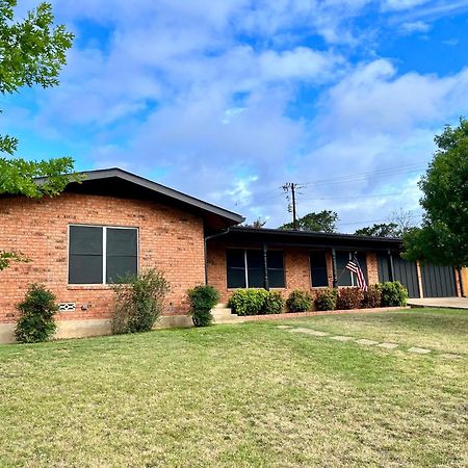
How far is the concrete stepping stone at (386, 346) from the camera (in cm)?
767.6
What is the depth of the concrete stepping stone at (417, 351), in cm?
725.8
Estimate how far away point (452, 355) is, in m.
6.88
